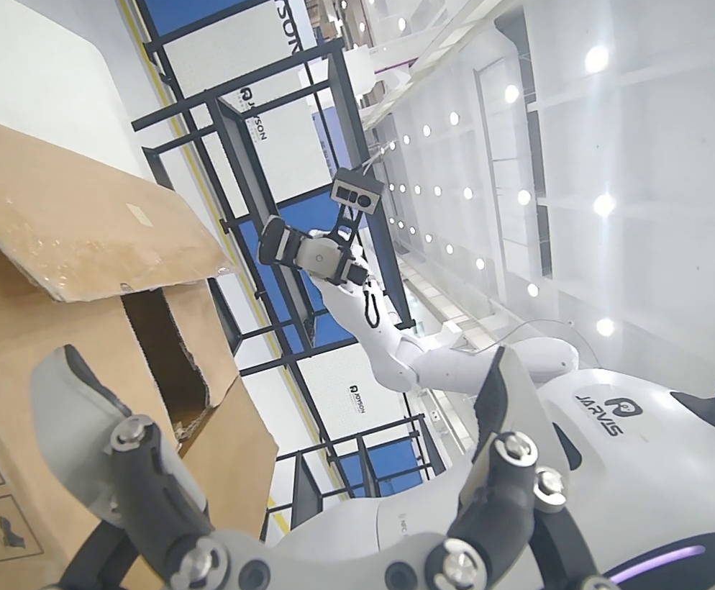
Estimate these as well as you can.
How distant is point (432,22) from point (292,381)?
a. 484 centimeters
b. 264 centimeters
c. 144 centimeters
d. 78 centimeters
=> a. 484 centimeters
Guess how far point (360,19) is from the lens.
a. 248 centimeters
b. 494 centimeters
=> b. 494 centimeters
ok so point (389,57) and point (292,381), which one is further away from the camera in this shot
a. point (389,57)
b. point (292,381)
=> a. point (389,57)
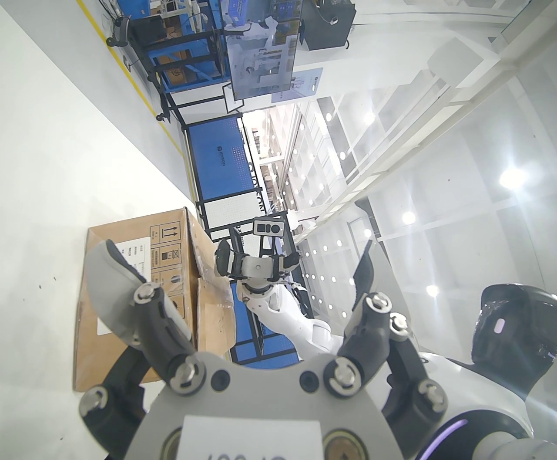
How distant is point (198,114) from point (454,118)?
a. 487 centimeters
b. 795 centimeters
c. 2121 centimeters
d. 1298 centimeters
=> a. 487 centimeters
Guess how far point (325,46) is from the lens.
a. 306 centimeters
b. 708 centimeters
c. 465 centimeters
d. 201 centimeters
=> a. 306 centimeters
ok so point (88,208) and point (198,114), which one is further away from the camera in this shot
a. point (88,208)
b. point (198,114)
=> b. point (198,114)
